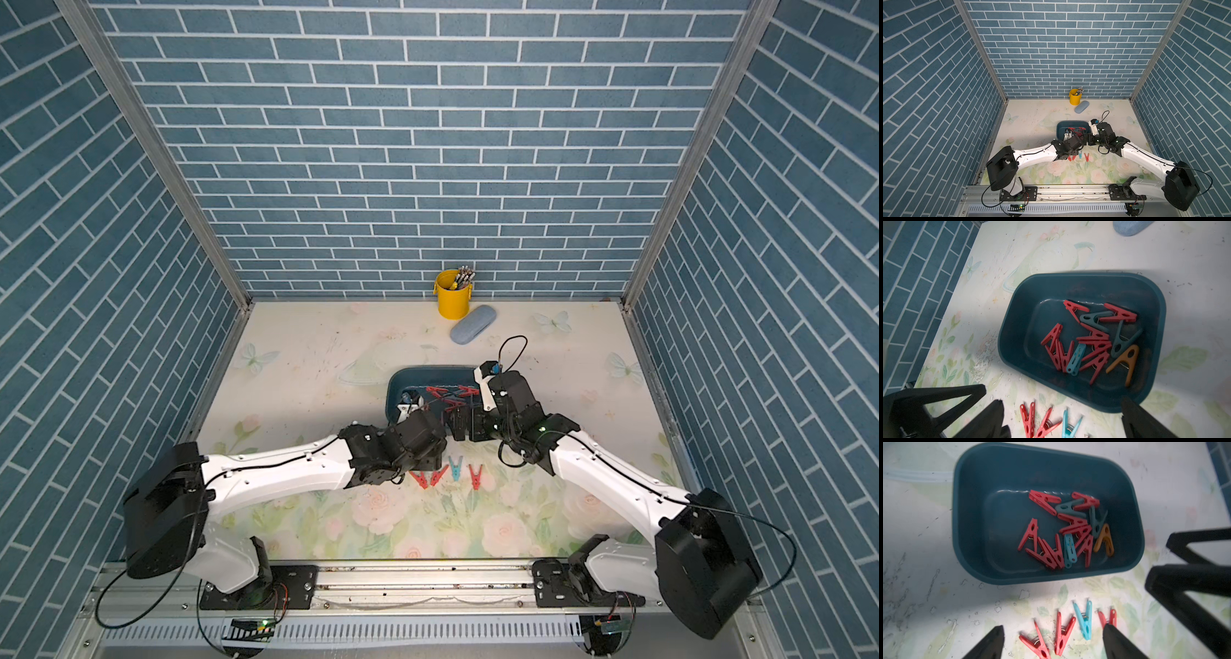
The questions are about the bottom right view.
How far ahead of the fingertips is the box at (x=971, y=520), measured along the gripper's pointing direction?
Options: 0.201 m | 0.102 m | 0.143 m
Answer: 0.102 m
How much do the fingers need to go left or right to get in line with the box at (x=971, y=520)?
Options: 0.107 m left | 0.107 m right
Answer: 0.107 m left
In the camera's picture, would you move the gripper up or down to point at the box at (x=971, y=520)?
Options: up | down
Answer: up
